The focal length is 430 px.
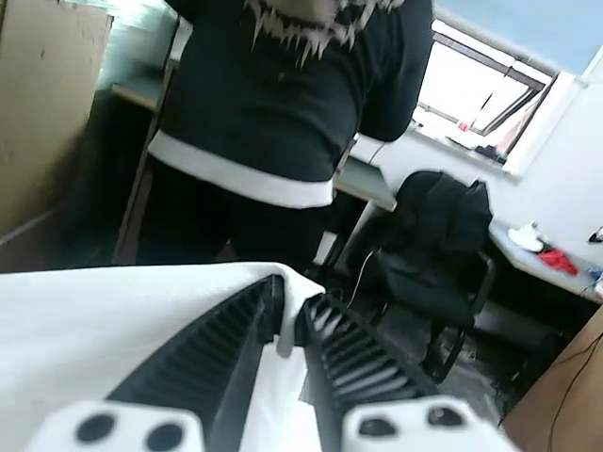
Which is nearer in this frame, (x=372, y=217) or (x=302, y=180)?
(x=302, y=180)

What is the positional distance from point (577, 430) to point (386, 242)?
937mm

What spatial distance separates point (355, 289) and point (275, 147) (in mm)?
1175

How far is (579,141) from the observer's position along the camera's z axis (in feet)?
6.476

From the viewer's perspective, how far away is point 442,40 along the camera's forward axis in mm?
1932

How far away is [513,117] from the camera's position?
6.567 ft

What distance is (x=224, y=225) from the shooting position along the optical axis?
90.6cm

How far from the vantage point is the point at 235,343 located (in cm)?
10.2

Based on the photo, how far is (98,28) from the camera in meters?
1.368

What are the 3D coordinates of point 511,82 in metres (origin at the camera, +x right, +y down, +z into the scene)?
(0.976, -0.627, 1.954)

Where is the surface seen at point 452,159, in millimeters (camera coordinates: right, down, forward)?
(746, -289, 2049)

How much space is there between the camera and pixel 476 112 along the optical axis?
79.49 inches

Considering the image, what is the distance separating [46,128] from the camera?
1.329 metres

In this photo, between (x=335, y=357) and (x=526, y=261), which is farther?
(x=526, y=261)

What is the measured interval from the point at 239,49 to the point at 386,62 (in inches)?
10.03

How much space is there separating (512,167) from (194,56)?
1770mm

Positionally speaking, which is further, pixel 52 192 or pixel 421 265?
pixel 421 265
